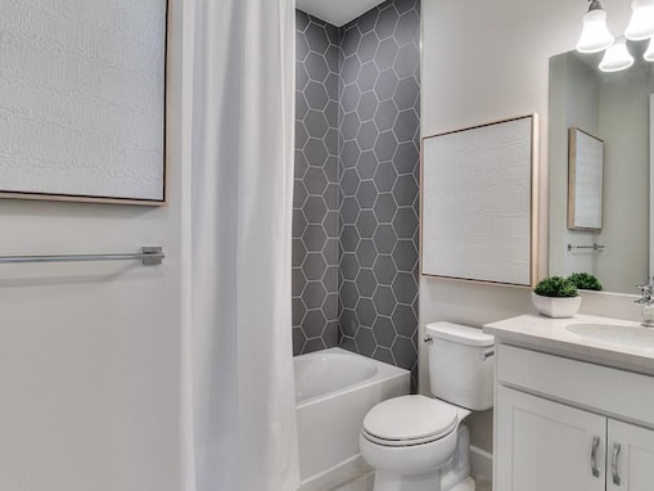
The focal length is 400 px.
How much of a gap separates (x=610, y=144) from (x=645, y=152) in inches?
5.1

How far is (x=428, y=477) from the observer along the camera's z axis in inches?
66.3

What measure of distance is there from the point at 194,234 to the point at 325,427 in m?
1.16

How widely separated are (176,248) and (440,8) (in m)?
1.97

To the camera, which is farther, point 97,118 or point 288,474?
point 288,474

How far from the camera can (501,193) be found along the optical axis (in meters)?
1.91

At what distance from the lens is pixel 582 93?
167 centimetres

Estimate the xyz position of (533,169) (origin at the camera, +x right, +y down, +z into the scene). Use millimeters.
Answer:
(961, -355, 1786)

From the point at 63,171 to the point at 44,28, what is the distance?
1.30 feet

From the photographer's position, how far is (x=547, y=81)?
1.76 metres

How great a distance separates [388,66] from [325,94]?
50 centimetres

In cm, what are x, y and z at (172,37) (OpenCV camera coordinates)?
(-52, -70, 137)

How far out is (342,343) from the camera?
2866mm

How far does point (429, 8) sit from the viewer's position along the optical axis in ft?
7.46

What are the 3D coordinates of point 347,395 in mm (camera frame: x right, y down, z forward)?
(111, 768, 2066)

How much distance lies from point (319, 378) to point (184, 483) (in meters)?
1.30

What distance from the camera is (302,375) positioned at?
258 centimetres

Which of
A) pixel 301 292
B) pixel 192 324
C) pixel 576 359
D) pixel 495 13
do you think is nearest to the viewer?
pixel 576 359

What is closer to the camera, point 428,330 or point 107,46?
point 107,46

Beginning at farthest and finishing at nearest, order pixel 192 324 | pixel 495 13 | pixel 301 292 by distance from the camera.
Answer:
pixel 301 292 → pixel 495 13 → pixel 192 324

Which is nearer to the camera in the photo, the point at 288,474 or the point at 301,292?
the point at 288,474

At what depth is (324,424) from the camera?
2.00 m

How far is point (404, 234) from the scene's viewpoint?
244 cm
